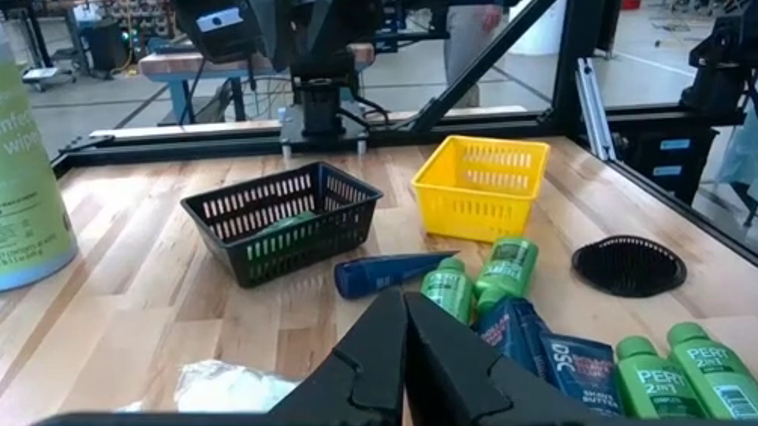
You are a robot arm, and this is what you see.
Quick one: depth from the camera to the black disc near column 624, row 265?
41.4 cm
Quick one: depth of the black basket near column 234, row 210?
47.5 cm
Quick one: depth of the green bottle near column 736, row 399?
25.9 cm
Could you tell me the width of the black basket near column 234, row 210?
15.3 cm
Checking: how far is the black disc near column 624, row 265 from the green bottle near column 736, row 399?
16.9 cm
